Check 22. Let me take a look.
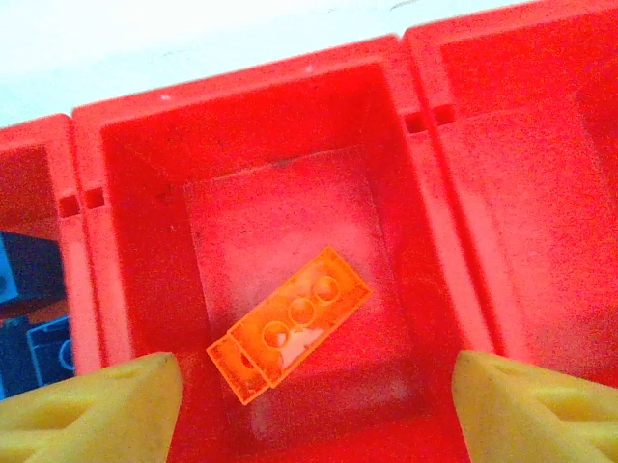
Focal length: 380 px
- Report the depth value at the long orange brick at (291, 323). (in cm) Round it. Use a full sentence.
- In camera coordinates, the long orange brick at (291, 323) has a depth of 17cm.
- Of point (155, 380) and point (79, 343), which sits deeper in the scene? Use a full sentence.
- As for point (155, 380) and point (79, 343), the farther away is point (79, 343).
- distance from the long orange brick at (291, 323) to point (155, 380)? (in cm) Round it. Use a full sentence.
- The vector from the long orange brick at (291, 323) to point (155, 380) has a length of 10cm.
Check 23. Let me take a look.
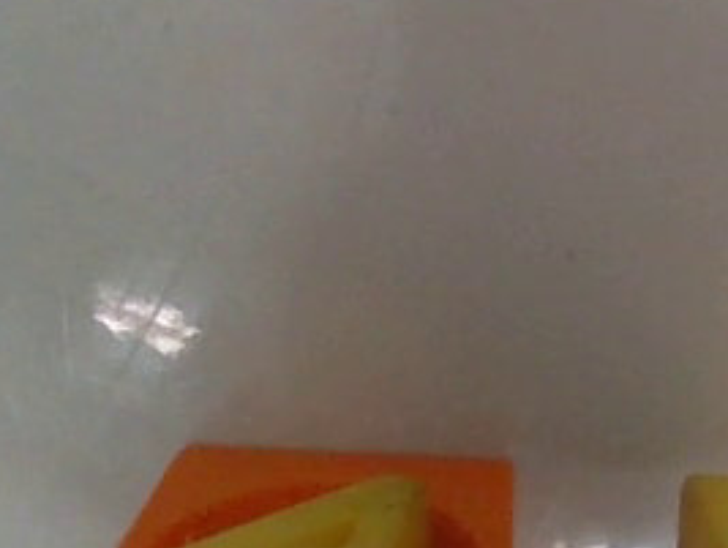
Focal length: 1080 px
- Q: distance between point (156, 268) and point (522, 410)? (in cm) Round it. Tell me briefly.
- Straight-line distance, point (156, 268) to point (522, 410): 4cm.
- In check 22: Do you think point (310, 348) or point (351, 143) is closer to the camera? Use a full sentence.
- Of point (310, 348) and point (351, 143), nearest the camera position is point (310, 348).
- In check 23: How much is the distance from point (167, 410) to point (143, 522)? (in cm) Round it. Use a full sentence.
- The actual distance between point (167, 410) and point (143, 522) is close to 1cm.
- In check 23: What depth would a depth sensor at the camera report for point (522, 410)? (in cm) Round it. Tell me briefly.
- The range from the camera to point (522, 410) is 10cm.
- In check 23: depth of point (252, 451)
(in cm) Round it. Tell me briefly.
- Point (252, 451) lies at roughly 11cm from the camera.
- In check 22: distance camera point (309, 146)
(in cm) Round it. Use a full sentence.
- Relative to the camera, point (309, 146) sits at a depth of 19cm.
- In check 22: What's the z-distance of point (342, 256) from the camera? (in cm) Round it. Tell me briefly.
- The z-distance from the camera to point (342, 256) is 20cm.
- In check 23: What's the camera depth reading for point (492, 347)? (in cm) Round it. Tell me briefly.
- The depth at point (492, 347) is 10cm.
